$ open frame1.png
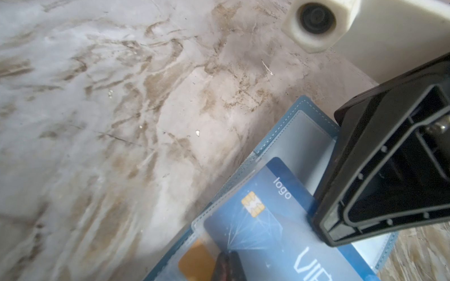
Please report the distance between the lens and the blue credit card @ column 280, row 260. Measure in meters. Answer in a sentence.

The camera is 0.088 m from the blue credit card @ column 280, row 260.

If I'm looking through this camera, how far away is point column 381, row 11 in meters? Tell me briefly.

Estimated at 0.097 m.

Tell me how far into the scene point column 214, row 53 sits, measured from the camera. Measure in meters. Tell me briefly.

0.172 m or so.

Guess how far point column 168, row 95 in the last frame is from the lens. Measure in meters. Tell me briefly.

Approximately 0.135 m.

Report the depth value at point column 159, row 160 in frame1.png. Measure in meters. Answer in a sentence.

It's 0.112 m away.

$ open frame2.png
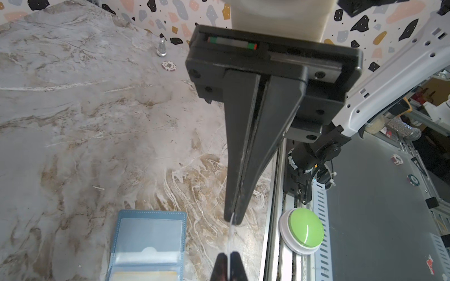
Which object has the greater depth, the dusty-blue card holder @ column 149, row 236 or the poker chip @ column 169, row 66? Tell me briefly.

Looks like the poker chip.

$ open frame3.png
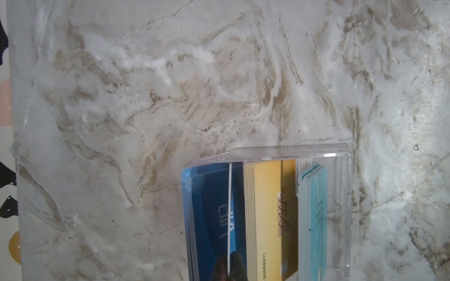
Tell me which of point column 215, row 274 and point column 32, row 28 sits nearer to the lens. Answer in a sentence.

The nearer one is point column 215, row 274.

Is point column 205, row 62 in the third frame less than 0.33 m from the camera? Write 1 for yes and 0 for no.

1

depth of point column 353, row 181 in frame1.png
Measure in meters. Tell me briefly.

0.091 m from the camera.

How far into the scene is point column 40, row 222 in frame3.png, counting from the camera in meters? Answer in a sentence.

The depth is 0.232 m.

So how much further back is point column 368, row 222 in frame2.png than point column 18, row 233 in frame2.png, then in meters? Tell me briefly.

Just about 0.215 m.

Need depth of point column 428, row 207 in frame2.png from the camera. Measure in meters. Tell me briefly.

Around 0.586 m.

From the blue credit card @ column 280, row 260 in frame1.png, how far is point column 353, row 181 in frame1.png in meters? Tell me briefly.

0.051 m

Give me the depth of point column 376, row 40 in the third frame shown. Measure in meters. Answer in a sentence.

I'd estimate 0.152 m.

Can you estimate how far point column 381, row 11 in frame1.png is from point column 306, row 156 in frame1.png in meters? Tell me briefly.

roughly 0.080 m

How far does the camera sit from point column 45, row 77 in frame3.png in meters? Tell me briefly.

Somewhere near 0.219 m.

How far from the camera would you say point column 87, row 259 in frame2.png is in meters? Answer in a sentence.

Point column 87, row 259 in frame2.png sits about 0.259 m away.

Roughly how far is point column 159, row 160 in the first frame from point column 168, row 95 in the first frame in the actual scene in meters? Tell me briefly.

Best guess: 0.046 m.

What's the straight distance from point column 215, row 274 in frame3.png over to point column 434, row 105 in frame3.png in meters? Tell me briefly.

Close to 0.194 m.

